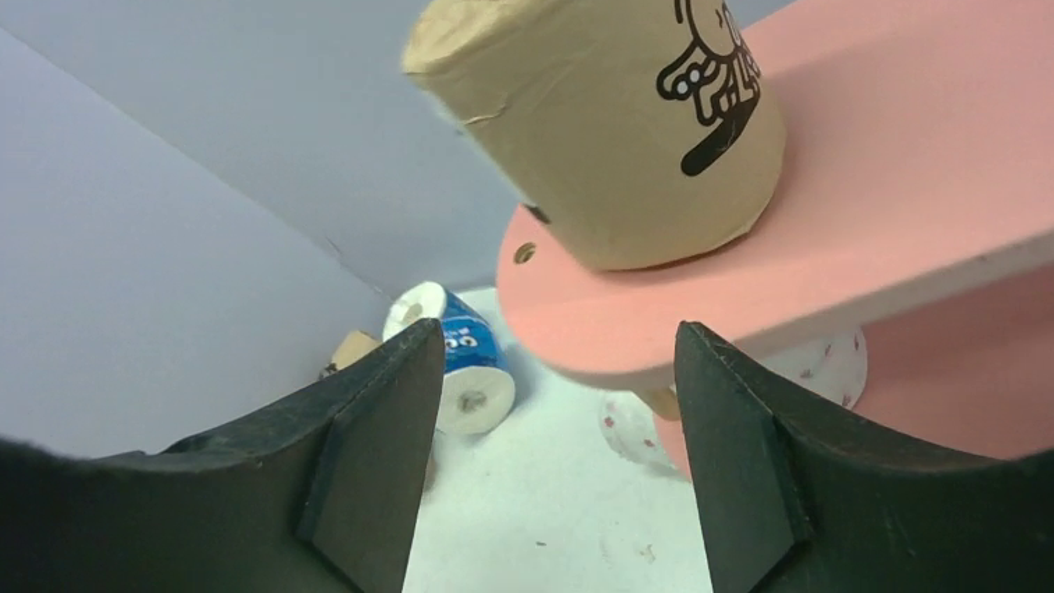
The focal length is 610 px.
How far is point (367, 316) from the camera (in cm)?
101.5
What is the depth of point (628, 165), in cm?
19.9
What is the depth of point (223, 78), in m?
0.699
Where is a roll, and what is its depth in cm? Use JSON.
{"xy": [576, 52], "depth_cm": 17.5}
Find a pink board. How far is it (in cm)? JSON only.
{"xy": [966, 66], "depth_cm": 21.2}
